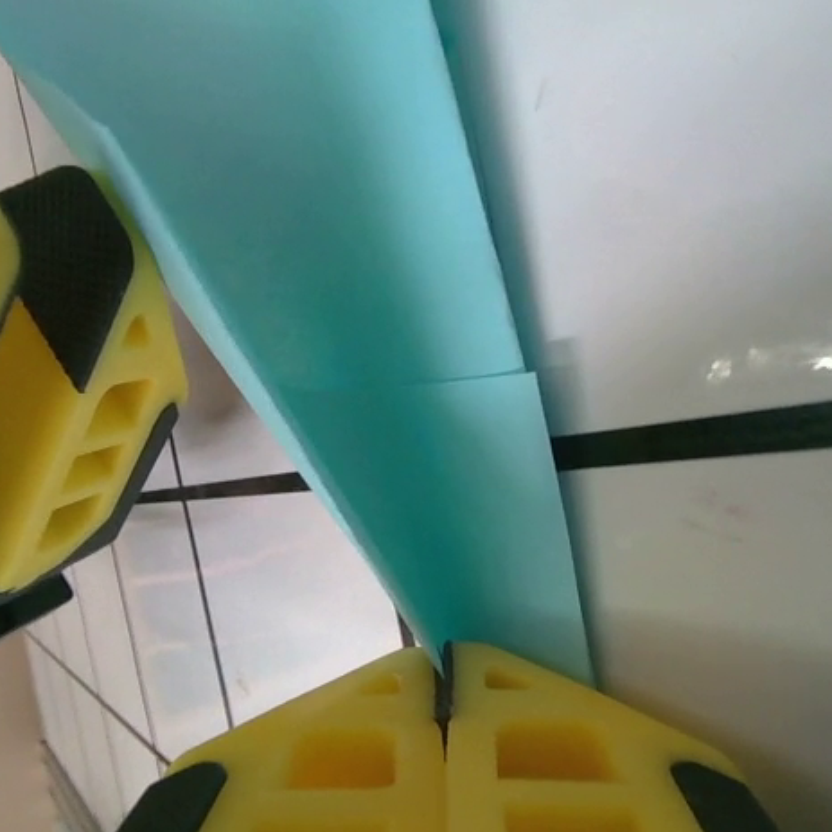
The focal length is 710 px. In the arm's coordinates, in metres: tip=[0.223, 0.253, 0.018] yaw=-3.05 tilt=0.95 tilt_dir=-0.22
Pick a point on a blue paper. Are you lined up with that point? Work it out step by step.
Blue paper: pixel (358, 256)
Going straight down, the gripper lands at: (494, 664)
Gap right in the picture ≈ -0.009 m
Gap up in the picture ≈ 0.055 m
Picture right, in the arm's axes = (cos(yaw), sin(yaw)) = (cos(-3.05), sin(-3.05)) = (-0.996, -0.091)
Picture up, in the arm's axes = (-sin(yaw), cos(yaw)) = (0.091, -0.996)
Move = gap right × picture right + gap up × picture up = -0.009 × (-0.996, -0.091) + 0.055 × (0.091, -0.996) = (0.014, -0.054) m
New position = tip + move = (0.223, 0.253) + (0.014, -0.054) = (0.237, 0.199) m
Length of the move = √(0.014² + (-0.054)²) = 0.056 m
Lined up (within 0.02 m)? 0.056 ≥ 0.02, so no
